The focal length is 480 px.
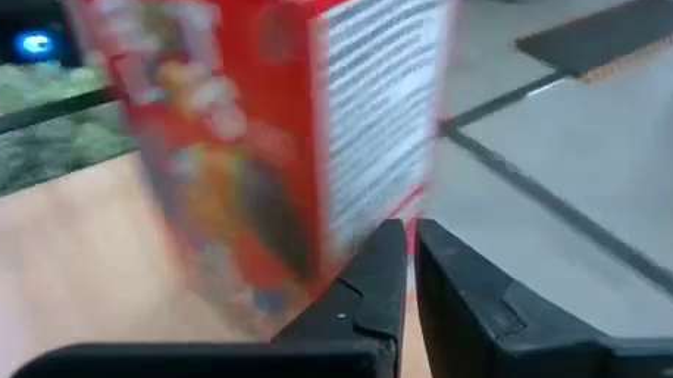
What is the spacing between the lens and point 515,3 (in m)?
2.632

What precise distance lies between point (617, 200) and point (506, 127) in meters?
0.485

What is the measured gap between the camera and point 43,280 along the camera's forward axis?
0.176m

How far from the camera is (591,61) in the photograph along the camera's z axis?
7.005 ft

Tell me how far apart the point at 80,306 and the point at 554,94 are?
2.084 metres

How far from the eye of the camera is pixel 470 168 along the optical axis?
1.603 m

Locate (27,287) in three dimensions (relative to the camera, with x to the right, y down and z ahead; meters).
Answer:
(-0.106, 0.034, 0.174)

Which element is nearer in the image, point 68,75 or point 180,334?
point 180,334

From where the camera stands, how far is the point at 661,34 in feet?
7.640

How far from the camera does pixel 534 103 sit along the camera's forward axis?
74.19 inches

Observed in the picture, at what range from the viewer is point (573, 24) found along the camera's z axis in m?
2.420

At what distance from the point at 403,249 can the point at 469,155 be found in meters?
1.640

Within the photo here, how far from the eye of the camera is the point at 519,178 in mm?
1559

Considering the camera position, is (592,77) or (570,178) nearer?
(570,178)

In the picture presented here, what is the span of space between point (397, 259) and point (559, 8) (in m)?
2.990

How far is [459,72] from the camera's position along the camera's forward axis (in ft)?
6.797

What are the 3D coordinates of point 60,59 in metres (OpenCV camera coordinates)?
(-0.935, -0.443, 1.679)

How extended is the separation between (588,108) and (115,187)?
2.023 meters

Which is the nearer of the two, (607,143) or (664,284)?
(664,284)

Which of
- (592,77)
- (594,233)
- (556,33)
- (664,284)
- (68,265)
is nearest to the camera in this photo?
(68,265)

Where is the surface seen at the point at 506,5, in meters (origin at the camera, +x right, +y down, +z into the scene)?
(0.973, -1.051, 2.618)

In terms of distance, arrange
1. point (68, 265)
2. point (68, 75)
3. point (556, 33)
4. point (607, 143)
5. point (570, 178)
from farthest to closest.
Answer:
1. point (556, 33)
2. point (607, 143)
3. point (570, 178)
4. point (68, 75)
5. point (68, 265)

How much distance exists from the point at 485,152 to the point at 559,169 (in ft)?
0.839
